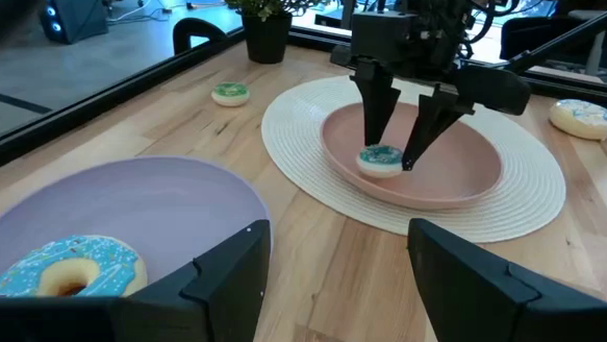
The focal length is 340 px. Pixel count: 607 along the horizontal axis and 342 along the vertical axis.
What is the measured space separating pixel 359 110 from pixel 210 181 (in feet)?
0.73

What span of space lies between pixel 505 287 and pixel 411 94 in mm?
531

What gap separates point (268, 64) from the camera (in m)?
0.62

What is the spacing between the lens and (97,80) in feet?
6.97

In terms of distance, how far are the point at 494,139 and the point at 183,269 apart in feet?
1.56

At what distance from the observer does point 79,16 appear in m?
2.63

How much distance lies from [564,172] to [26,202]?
547 mm

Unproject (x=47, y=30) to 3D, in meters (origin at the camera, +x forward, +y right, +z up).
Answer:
(2.566, -1.907, 1.044)

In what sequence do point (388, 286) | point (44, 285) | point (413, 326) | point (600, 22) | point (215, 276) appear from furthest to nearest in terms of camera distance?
point (600, 22), point (388, 286), point (413, 326), point (44, 285), point (215, 276)

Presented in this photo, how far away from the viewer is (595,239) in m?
0.31

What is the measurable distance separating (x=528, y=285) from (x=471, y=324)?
16 mm

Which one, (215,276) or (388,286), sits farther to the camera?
(388,286)

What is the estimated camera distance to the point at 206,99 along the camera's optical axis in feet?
1.58

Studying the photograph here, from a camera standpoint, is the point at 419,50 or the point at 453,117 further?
the point at 453,117

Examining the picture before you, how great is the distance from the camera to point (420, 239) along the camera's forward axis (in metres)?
0.09

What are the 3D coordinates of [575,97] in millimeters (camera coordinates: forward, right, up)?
(591, 488, 132)

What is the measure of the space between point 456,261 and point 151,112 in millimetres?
440

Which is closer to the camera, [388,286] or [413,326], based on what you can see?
[413,326]

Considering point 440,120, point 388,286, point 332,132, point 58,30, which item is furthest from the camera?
point 58,30

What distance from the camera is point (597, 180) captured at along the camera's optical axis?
1.284ft

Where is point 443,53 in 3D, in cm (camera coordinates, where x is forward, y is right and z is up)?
(27.7, 11.5, 9.7)

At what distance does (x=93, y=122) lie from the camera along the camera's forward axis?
0.41 metres

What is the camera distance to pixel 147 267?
0.24 metres
